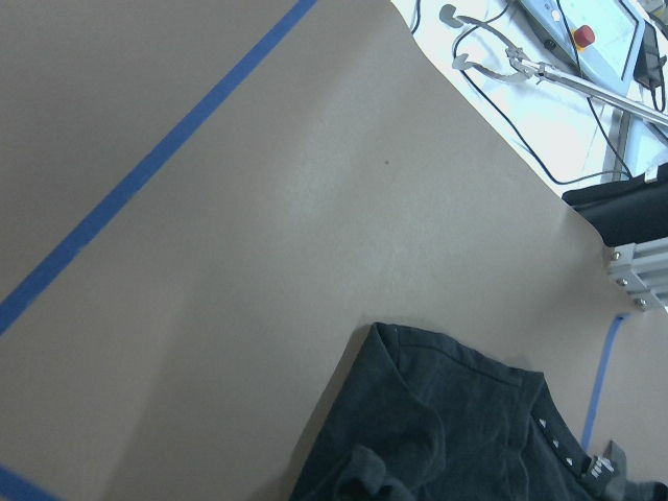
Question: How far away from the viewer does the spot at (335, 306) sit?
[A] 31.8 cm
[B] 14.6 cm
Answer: A

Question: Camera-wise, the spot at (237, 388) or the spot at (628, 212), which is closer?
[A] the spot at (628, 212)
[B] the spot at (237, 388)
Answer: B

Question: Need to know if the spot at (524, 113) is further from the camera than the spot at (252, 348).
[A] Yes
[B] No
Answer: A

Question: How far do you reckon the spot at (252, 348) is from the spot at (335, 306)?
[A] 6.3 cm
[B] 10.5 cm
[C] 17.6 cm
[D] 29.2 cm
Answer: A

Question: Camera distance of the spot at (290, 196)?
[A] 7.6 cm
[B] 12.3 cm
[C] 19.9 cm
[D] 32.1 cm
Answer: D

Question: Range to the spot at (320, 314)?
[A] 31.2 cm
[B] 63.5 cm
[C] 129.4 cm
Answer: A

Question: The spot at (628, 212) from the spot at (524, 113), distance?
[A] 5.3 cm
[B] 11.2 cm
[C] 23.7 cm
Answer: C

